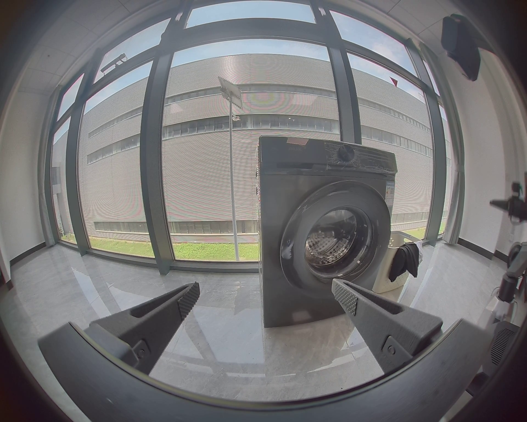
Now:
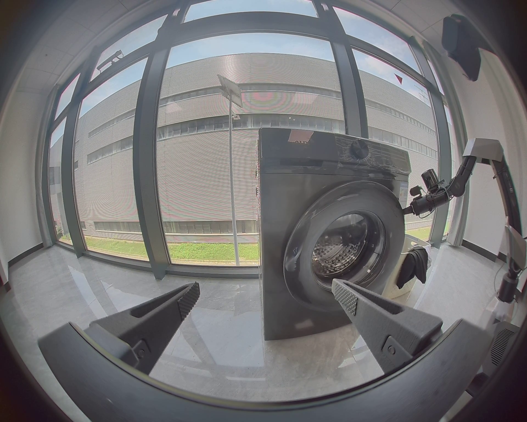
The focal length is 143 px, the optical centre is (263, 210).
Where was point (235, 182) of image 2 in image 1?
[235, 184]
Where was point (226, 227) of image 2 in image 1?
[226, 227]
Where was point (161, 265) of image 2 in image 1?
[165, 261]
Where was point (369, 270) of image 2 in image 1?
[358, 261]
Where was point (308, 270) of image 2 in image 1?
[301, 259]
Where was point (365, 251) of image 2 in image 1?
[356, 245]
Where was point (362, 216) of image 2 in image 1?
[351, 212]
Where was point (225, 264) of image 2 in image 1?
[226, 261]
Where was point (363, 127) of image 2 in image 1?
[356, 127]
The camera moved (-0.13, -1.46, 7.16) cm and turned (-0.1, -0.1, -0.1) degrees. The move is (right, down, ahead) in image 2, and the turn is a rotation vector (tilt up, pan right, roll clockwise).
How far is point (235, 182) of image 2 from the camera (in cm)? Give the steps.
Same point in image 1: (235, 184)
Lens distortion: small
With the camera's turn undone = (235, 184) rotated by (0.1, 0.1, 0.1) degrees = (235, 184)
Shift in y = 184 − 182 = 2 px, too small to triangulate
Estimated depth ≈ 94.3 cm
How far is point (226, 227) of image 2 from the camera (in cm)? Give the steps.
Same point in image 1: (226, 227)
Lens distortion: small
With the camera's turn undone = (226, 227) rotated by (0.1, 0.1, 0.1) degrees = (226, 227)
Shift in x = 226 − 226 = 0 px, too small to triangulate
Estimated depth ≈ 101.2 cm
